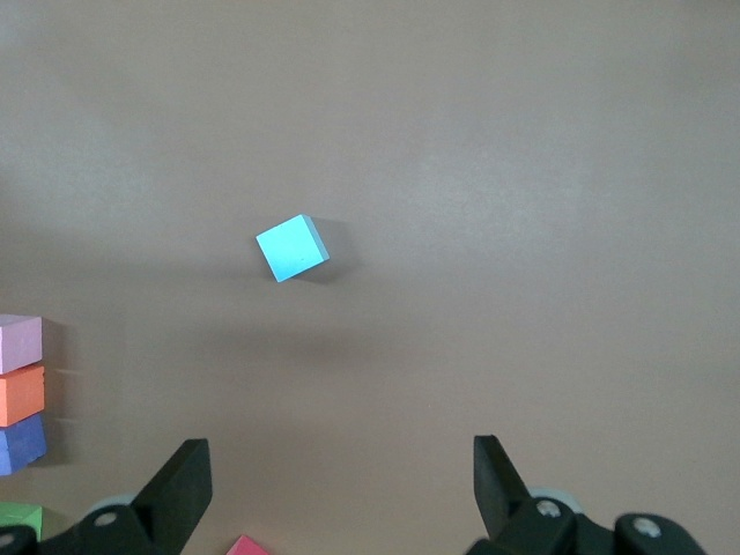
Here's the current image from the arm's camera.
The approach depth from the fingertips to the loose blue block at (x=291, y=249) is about 352 mm.
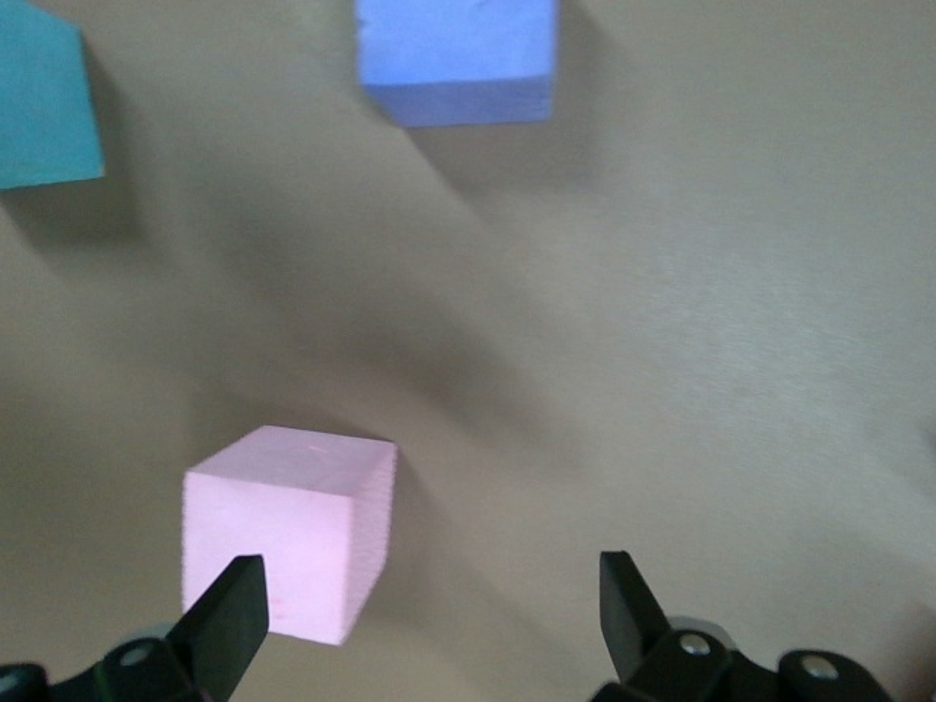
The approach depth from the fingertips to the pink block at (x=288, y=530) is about 38 mm.
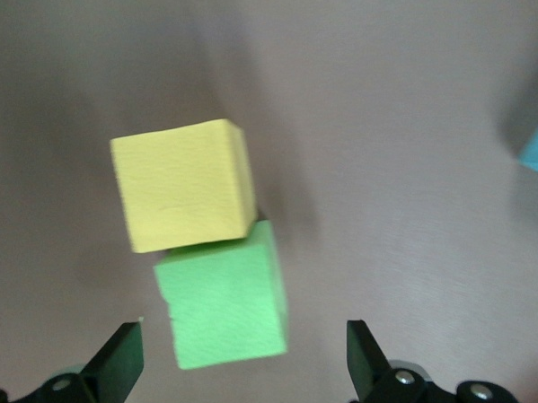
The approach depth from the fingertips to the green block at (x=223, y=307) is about 15 mm.
